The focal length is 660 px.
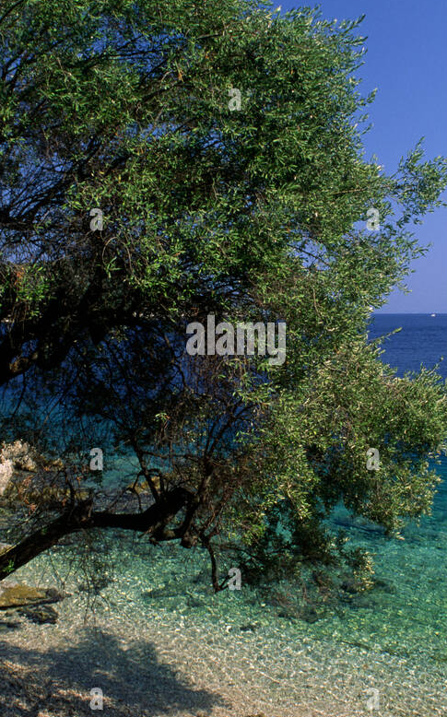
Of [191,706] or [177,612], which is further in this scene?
[177,612]

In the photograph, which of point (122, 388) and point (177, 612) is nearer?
point (122, 388)

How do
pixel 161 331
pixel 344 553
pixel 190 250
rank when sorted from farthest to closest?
pixel 344 553 > pixel 161 331 > pixel 190 250

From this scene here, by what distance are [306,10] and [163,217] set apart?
450cm

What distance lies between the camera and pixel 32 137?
10251 mm

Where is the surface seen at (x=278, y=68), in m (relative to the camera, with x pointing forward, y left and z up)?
(9.72, -0.81, 4.21)

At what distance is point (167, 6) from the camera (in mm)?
9241

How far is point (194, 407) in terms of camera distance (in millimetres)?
10254

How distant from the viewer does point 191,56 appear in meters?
9.61

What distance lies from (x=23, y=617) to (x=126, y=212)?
1502 centimetres

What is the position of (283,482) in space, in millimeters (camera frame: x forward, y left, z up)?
(9601, -888, -1833)

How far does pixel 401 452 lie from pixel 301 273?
13.8 ft

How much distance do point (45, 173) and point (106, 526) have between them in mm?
6165

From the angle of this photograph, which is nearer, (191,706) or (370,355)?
(370,355)

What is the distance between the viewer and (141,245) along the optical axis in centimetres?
863

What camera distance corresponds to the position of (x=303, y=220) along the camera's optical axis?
10105mm

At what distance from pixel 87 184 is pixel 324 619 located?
631 inches

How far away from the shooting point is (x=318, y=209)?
31.6 feet

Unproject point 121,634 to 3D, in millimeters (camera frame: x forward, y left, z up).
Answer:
(18628, 2933, -7940)

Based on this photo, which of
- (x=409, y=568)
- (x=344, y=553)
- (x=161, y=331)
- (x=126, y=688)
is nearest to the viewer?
(x=161, y=331)

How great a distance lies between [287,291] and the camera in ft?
31.8

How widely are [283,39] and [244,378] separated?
504 centimetres

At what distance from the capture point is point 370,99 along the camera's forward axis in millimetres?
11761
